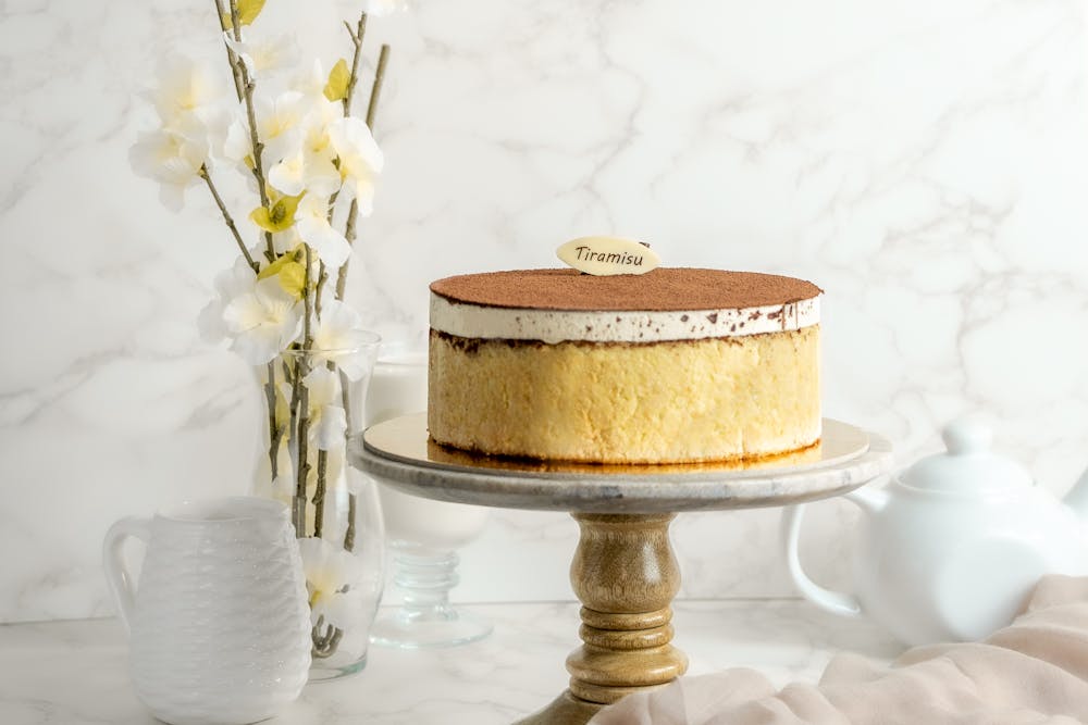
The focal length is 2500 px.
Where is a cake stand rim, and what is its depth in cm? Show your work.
Pixel: (622, 487)
Opposite edges: (353, 461), (888, 470)
Apparent size = √((888 - 353)² + (470 - 461)²) = 535 px
Actual size ≈ 28.6 cm
Depth = focal length · actual size / apparent size = 2500 · 28.6 / 535 = 133.6 cm
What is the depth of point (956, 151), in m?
1.81
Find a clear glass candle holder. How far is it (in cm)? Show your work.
Pixel: (420, 527)
Opposite edges: (394, 345), (437, 645)
Apparent size = √((437 - 394)² + (645 - 345)²) = 303 px
Actual size ≈ 21.1 cm
Depth = focal length · actual size / apparent size = 2500 · 21.1 / 303 = 174.1 cm
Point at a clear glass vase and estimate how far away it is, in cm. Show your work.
Pixel: (325, 492)
Opposite edges: (309, 352), (348, 672)
Apparent size = √((348 - 309)² + (672 - 352)²) = 322 px
Actual size ≈ 20.6 cm
Depth = focal length · actual size / apparent size = 2500 · 20.6 / 322 = 159.9 cm
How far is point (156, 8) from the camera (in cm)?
171.4
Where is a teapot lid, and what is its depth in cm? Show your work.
Pixel: (966, 464)
Opposite edges: (900, 474), (1026, 469)
Apparent size = √((1026 - 900)² + (474 - 469)²) = 126 px
Actual size ≈ 8.4 cm
Depth = focal length · actual size / apparent size = 2500 · 8.4 / 126 = 166.7 cm
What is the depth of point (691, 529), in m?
1.84
